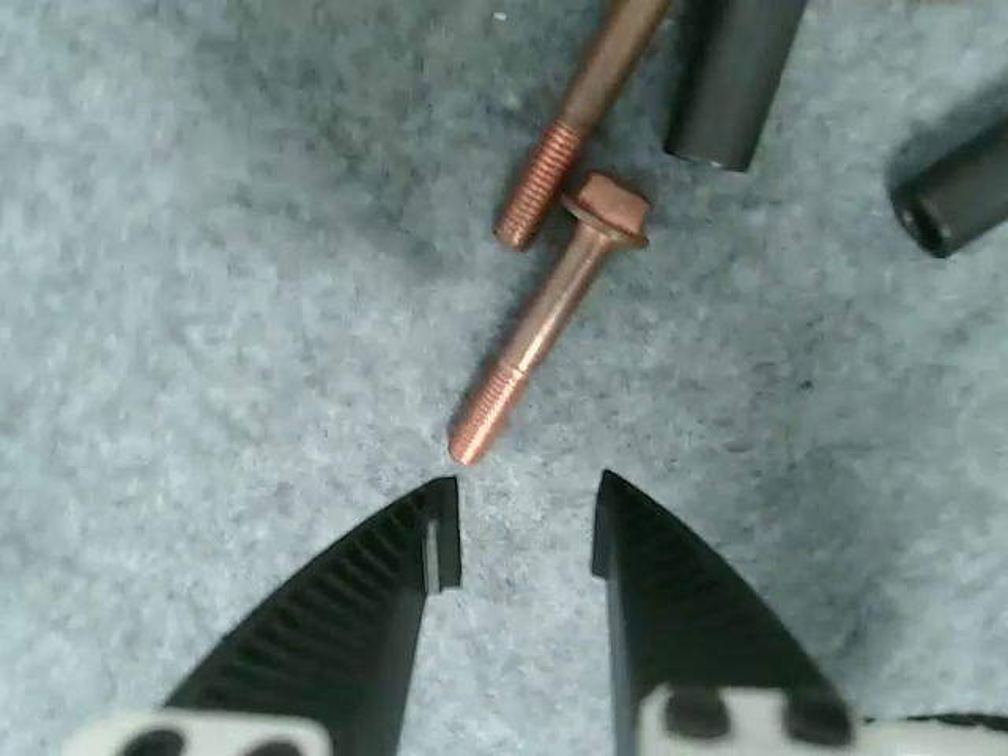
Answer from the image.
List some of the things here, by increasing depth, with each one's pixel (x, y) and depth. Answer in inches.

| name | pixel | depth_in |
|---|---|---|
| black cylindrical tube | [734, 66] | 5.2 |
| copper hex bolt | [629, 27] | 5.3 |
| copper hex bolt | [610, 216] | 5.5 |
| black cylindrical tube | [963, 194] | 5.6 |

